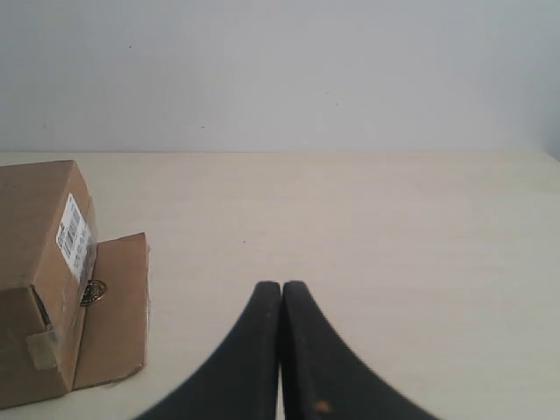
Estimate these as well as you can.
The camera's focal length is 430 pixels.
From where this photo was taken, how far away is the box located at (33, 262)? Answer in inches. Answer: 11.1 inches.
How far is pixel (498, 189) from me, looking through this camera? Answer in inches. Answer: 22.7 inches.
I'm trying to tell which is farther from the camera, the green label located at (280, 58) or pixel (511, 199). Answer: There isn't a green label in this view.
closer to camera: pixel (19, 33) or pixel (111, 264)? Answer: Pixel (111, 264).
